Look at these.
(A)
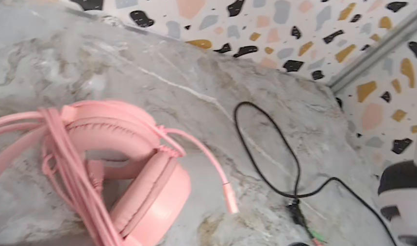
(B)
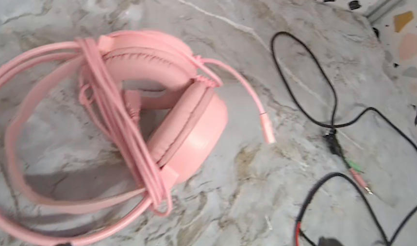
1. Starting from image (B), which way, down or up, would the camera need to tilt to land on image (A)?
up
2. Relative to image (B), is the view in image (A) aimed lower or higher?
higher
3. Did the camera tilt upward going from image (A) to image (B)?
no
